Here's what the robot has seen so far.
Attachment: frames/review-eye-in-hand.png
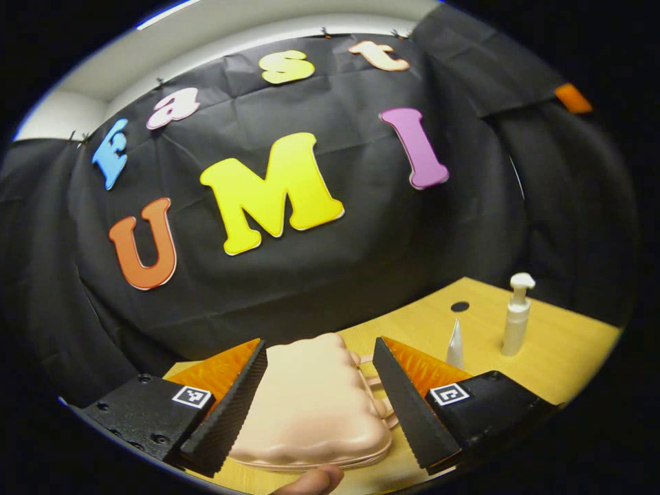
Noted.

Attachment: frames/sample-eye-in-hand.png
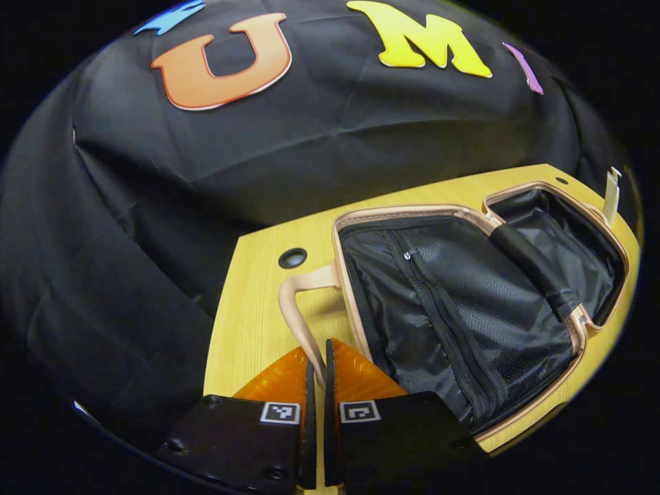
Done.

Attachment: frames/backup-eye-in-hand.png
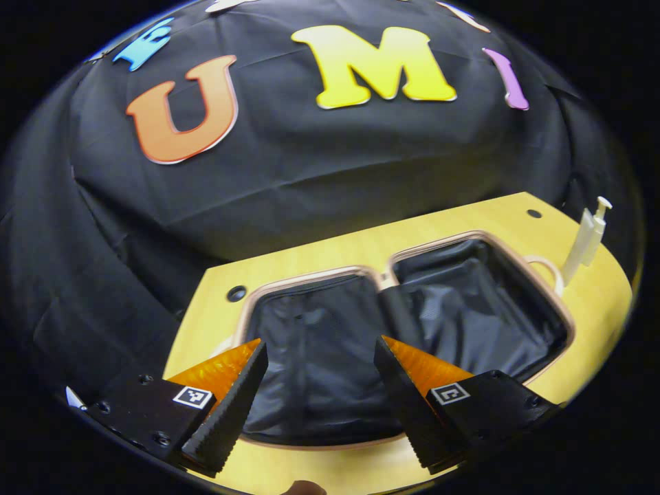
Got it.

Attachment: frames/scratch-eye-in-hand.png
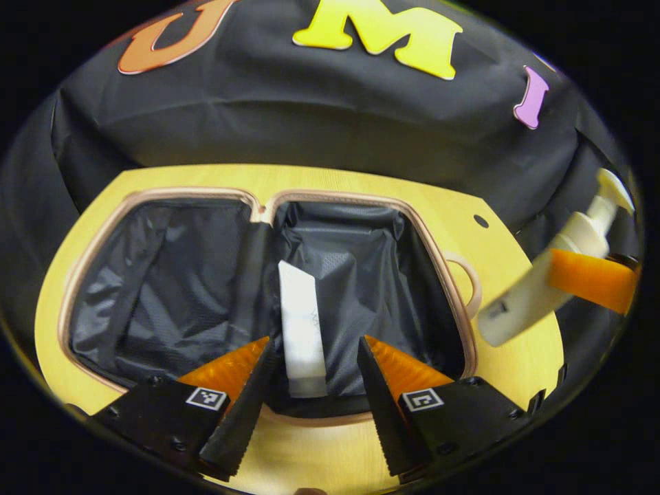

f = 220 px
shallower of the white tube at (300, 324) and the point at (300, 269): the white tube at (300, 324)
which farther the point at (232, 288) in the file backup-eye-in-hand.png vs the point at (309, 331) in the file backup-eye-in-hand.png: the point at (232, 288) in the file backup-eye-in-hand.png
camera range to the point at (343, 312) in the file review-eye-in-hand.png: 55 centimeters
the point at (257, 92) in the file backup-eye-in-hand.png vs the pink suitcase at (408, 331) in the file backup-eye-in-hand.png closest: the pink suitcase at (408, 331) in the file backup-eye-in-hand.png
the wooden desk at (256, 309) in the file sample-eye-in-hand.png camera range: 27 centimeters
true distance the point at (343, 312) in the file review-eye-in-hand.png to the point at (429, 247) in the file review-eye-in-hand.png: 31 centimeters
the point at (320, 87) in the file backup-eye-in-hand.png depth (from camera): 32 centimeters
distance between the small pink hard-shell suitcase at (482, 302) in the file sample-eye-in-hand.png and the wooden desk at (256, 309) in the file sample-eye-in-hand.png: 27 centimeters
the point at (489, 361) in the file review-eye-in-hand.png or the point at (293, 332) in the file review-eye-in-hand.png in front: the point at (489, 361) in the file review-eye-in-hand.png
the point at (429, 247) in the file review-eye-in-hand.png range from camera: 55 centimeters
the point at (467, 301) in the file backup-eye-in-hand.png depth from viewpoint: 28 centimeters
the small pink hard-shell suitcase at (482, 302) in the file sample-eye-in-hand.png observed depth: 17 centimeters
